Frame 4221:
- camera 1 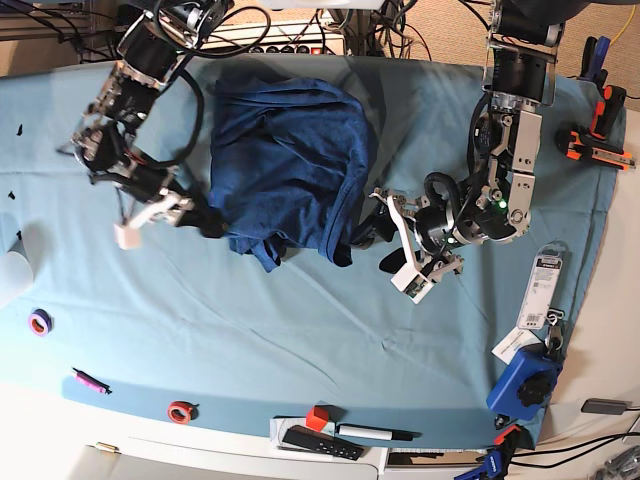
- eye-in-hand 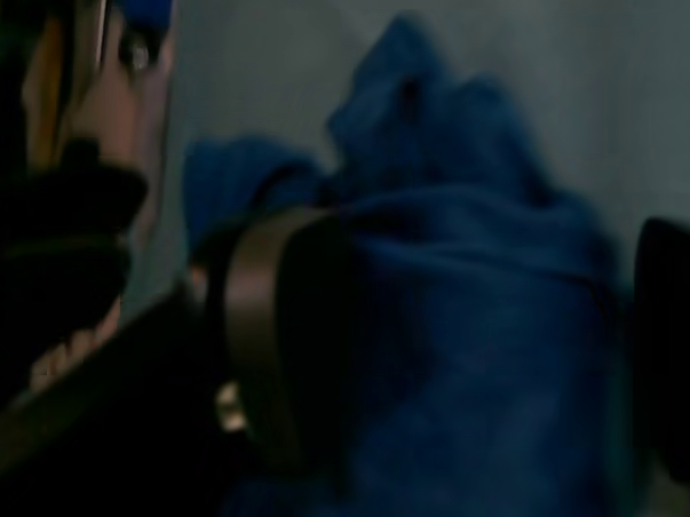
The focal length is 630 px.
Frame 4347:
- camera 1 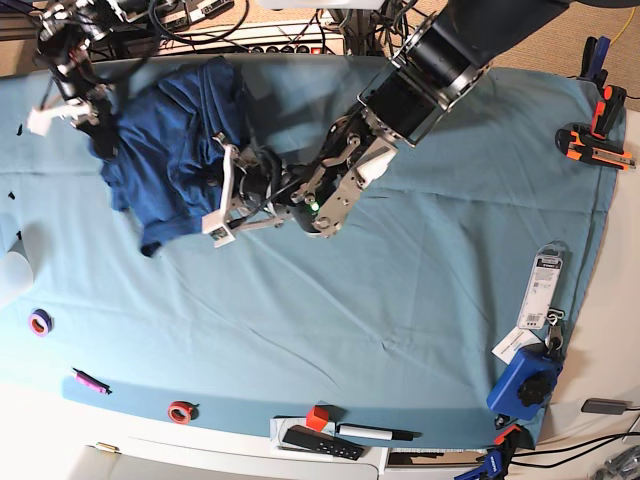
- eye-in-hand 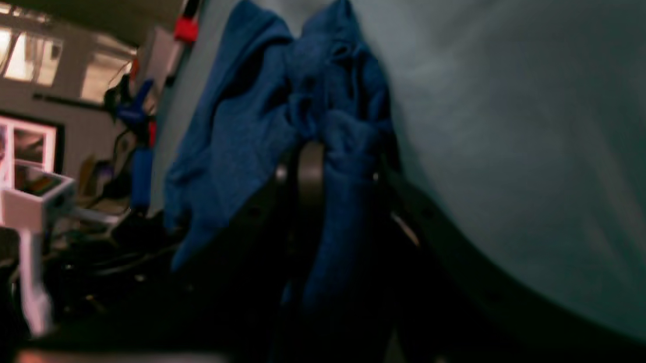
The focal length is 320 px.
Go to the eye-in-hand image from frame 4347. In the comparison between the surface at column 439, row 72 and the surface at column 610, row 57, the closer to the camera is the surface at column 610, row 57.
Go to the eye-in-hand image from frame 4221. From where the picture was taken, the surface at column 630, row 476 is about 108 mm away.
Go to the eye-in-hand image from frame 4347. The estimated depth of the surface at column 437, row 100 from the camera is 125 mm.
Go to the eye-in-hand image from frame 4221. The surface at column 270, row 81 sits 334 mm from the camera.
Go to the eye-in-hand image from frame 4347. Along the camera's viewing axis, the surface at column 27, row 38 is 2339 mm out.
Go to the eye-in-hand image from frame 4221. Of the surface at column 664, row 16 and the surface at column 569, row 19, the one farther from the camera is the surface at column 569, row 19.
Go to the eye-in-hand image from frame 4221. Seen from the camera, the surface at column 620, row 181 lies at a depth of 136 mm.
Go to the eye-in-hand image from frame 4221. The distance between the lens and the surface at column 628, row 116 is 136 mm.
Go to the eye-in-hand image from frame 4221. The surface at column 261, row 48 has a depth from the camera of 350 mm.
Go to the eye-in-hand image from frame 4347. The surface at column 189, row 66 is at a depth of 530 mm.
